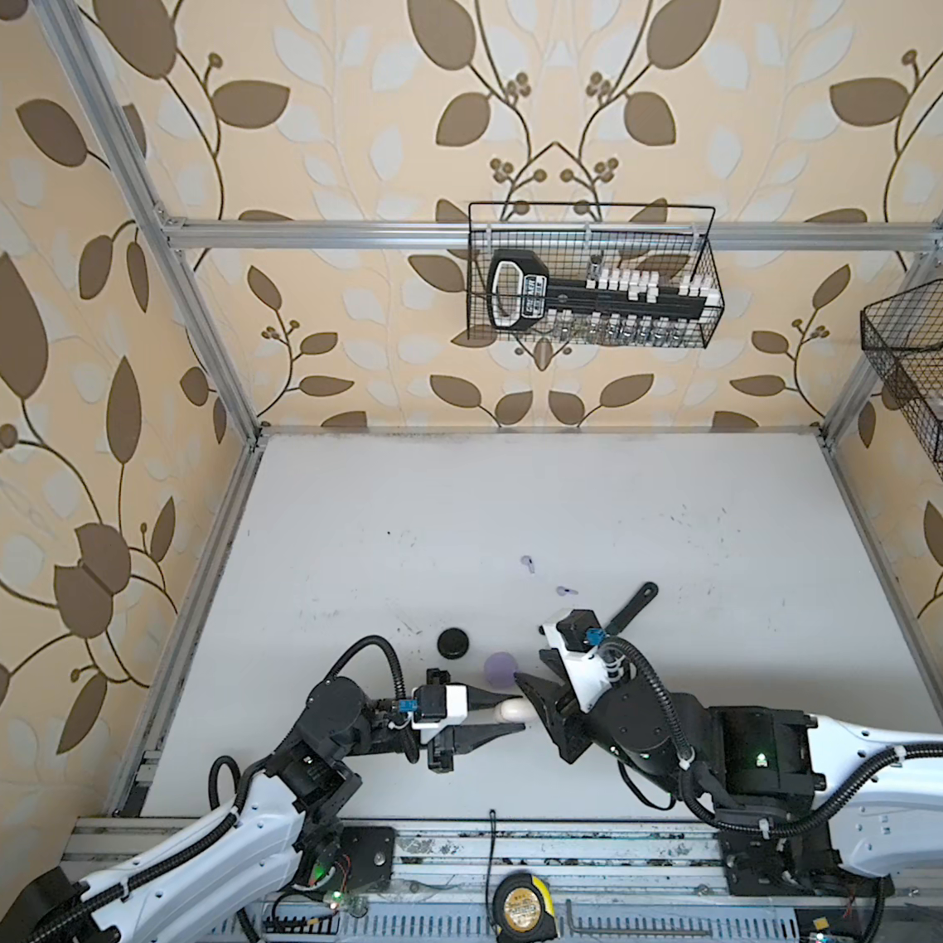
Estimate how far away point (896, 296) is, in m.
0.846
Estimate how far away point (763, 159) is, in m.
0.864
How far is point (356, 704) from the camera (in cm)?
59.0
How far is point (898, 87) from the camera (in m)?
0.796
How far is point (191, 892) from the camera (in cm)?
50.1
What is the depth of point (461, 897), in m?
0.728
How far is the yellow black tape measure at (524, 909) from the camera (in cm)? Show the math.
Opposite edges: (491, 909), (557, 909)
Physical size ~ 7.4 cm
Apparent size = 557 - 491 = 66 px
Focal length ~ 610 px
Distance = focal length * physical size / apparent size = 610 * 7.4 / 66 = 68.4 cm
